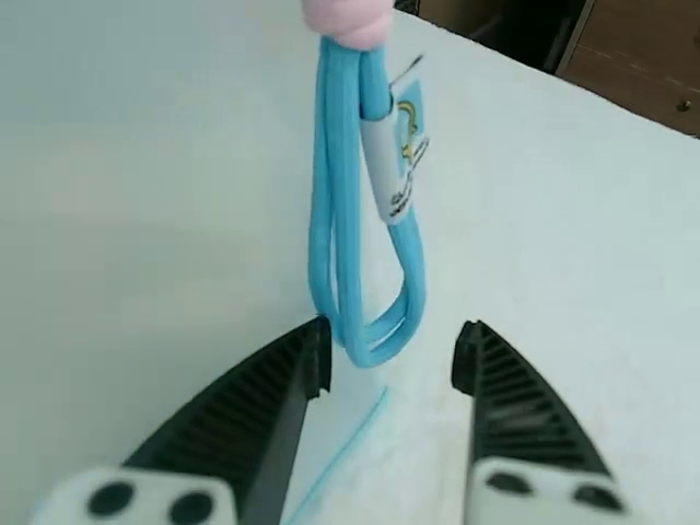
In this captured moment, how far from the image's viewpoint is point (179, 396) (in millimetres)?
222

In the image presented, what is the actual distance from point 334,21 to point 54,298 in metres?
0.217

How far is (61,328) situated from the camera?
0.787 ft

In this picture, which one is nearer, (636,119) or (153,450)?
(153,450)

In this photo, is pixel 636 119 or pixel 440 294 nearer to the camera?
pixel 440 294

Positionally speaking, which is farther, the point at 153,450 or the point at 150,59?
the point at 150,59

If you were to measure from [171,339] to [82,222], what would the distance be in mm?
97

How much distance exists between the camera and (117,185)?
300 millimetres

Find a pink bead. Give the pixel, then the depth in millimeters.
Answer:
(343, 16), 103 millimeters

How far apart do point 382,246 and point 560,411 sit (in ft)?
0.618

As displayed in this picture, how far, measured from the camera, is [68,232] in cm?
27.7

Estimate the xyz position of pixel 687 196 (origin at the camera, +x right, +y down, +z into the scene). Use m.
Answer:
(0.217, -0.038, 0.314)

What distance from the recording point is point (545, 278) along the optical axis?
0.269m

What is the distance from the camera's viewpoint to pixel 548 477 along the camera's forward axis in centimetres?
7.7

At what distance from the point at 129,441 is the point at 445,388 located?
13.9 cm

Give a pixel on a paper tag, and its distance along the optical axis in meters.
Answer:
(399, 152), 0.132 meters

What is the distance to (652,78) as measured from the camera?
958 millimetres

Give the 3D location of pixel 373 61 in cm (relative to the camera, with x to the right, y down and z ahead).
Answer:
(0.7, -4.5, 11.5)

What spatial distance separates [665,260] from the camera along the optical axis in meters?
0.280
